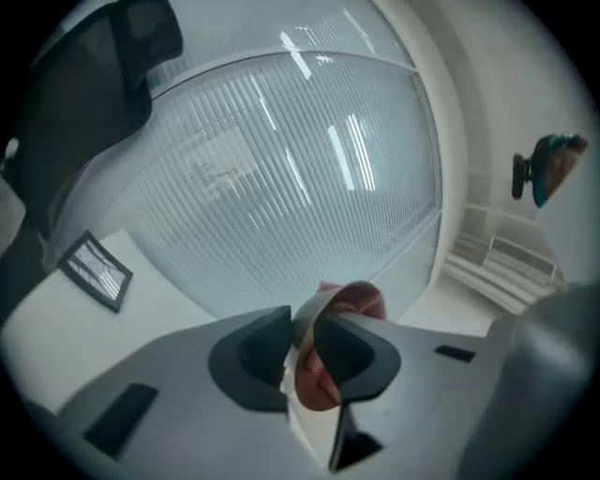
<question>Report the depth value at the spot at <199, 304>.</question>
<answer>approx. 16.1 inches</answer>
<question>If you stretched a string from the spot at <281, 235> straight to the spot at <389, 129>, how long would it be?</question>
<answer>approx. 25.5 inches</answer>
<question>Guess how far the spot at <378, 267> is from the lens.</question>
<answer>approx. 28.5 inches</answer>
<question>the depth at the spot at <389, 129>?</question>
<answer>approx. 18.3 inches</answer>
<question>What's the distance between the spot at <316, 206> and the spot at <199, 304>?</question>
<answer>approx. 21.0 inches</answer>
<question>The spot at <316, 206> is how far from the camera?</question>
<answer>approx. 18.2 inches</answer>
